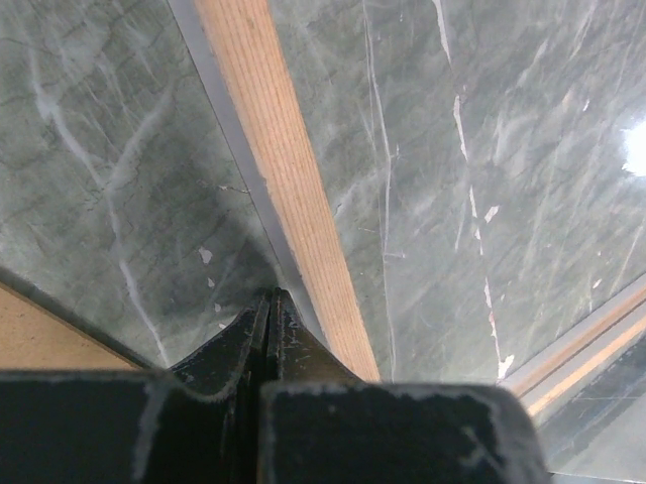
What is the direct line distance between the spot at pixel (508,219) and the spot at pixel (51,366) in millimetres?
Answer:
190 millimetres
What is the direct line distance between the spot at pixel (530,372) and the spot at pixel (286,78) in millimetres?
Answer:
262 millimetres
What is the direct line distance between the spot at pixel (321,36) and the spot at pixel (566,274) in millimetres?
Answer:
214 millimetres
